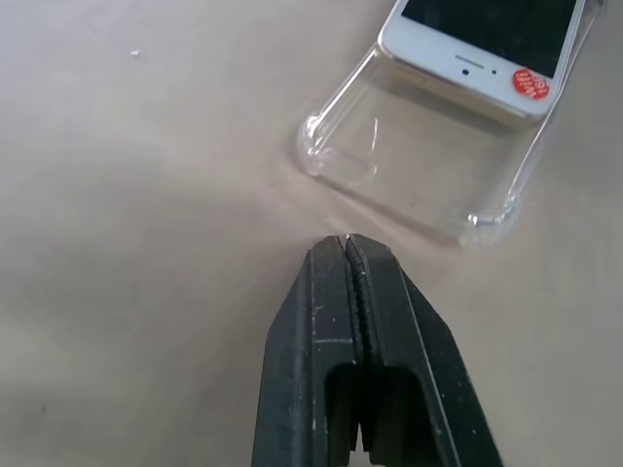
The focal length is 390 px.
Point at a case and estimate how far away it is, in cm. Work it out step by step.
Position in the image: (440, 167)
Opposite edges: (318, 112), (530, 175)
Size in pixels = sqrt((530 - 318)**2 + (175 - 112)**2) = 221 px
True size ~ 6.7 cm
Depth = focal length * true size / size in pixels = 390 * 6.7 / 221 = 11.8 cm
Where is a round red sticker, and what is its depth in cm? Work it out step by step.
Position in the image: (532, 87)
Opposite edges: (513, 75), (546, 95)
Size in pixels = sqrt((546 - 513)**2 + (95 - 75)**2) = 39 px
True size ~ 1.1 cm
Depth = focal length * true size / size in pixels = 390 * 1.1 / 39 = 11.0 cm
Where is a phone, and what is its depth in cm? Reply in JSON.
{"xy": [492, 55], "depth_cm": 11.2}
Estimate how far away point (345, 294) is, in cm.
6.9
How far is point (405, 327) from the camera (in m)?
0.063
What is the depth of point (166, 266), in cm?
10.6
